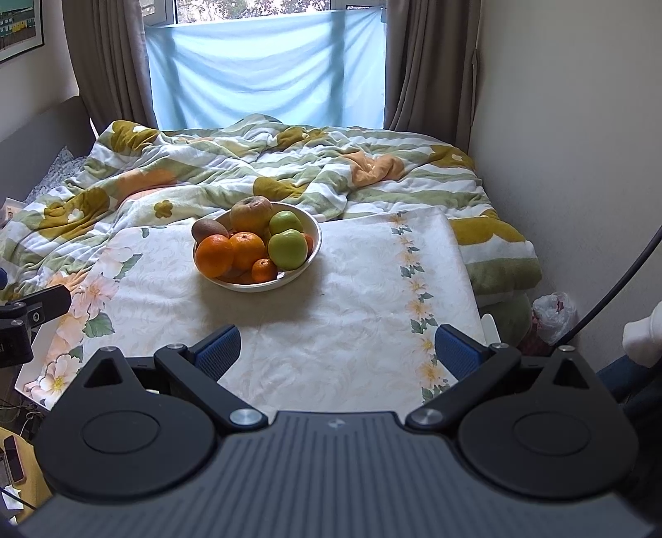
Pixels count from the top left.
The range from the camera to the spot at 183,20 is 113 cm.
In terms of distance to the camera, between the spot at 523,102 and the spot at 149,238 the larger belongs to the spot at 523,102.
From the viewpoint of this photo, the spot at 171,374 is 7 cm away.
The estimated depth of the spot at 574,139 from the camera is 62 cm.
